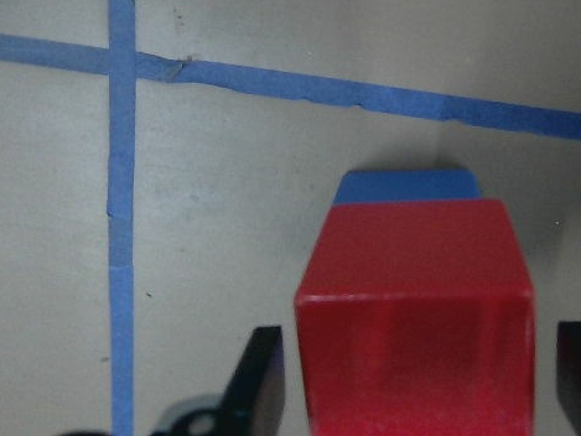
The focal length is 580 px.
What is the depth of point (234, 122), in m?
0.212
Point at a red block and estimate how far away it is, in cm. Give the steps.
Location: (415, 313)
Edges: (296, 318), (533, 318)
Apparent size = 533 - 296 = 237 px
Real size: about 4.9 cm
Distance from the camera = focal length * real size / apparent size = 580 * 4.9 / 237 = 12.0 cm
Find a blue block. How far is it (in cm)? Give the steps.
Location: (431, 183)
Edges: (339, 188), (476, 181)
Apparent size = sqrt((476 - 339)^2 + (188 - 181)^2) = 137 px
Real size: about 4.8 cm
Distance from the camera = focal length * real size / apparent size = 580 * 4.8 / 137 = 20.3 cm
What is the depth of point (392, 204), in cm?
16.4
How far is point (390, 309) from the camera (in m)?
0.119
